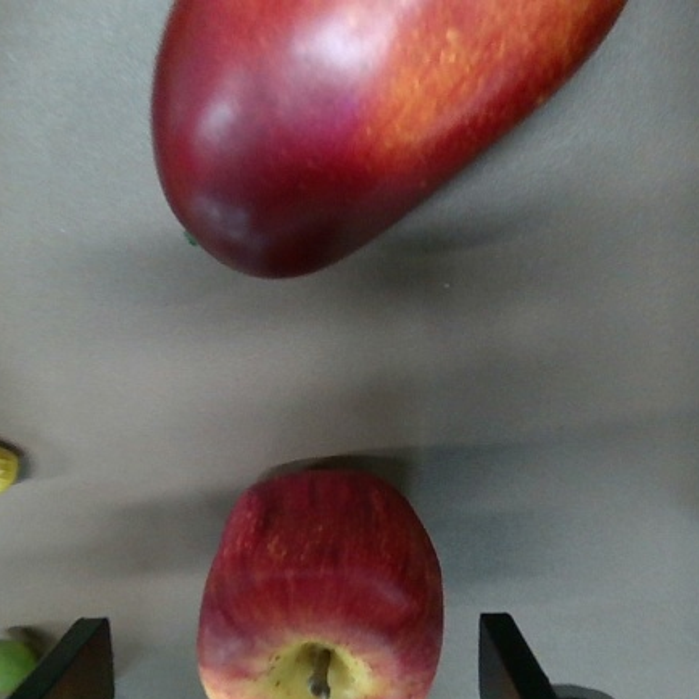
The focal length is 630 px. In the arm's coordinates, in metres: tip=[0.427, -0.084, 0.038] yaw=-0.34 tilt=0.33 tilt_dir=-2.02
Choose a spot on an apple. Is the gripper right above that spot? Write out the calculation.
Apple: pixel (319, 614)
Spot straight below the gripper: (299, 629)
Offset right in the picture ≈ 0.007 m
Offset up in the picture ≈ 0.013 m
Picture right, in the arm's axes = (cos(yaw), sin(yaw)) = (cos(-0.34), sin(-0.34)) = (0.943, -0.333)
Picture up, in the arm's axes = (-sin(yaw), cos(yaw)) = (0.333, 0.943)
Move = offset right * picture right + offset up * picture up = 0.007 * (0.943, -0.333) + 0.013 * (0.333, 0.943) = (0.011, 0.010) m
Target = tip + move = (0.427, -0.084) + (0.011, 0.010) = (0.438, -0.074) m
Length of the move = sqrt(0.011^2 + 0.010^2) = 0.015 m
Lined up (within 0.02 m)? 0.015 < 0.02, so yes
